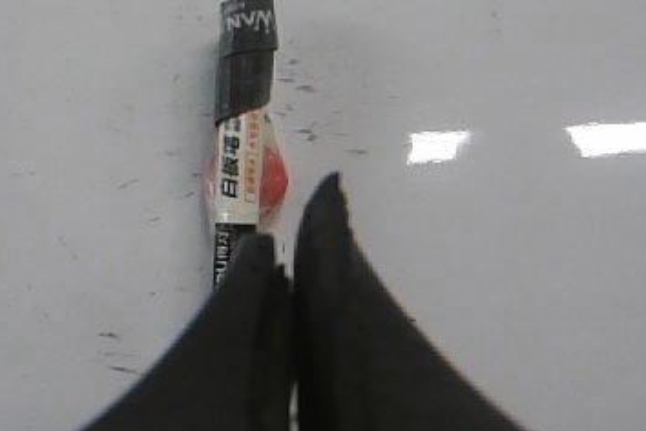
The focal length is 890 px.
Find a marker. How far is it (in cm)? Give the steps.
Pixel: (249, 35)
Endpoints: (218, 136), (267, 139)
Size in pixels = √((267 − 218)² + (139 − 136)²) = 49 px
Real size ≈ 1.7 cm
Distance = focal length × real size / size in pixels = 890 × 1.7 / 49 = 30.9 cm
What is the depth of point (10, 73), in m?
0.342
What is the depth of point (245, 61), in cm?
30.8
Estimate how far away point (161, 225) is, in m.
0.331
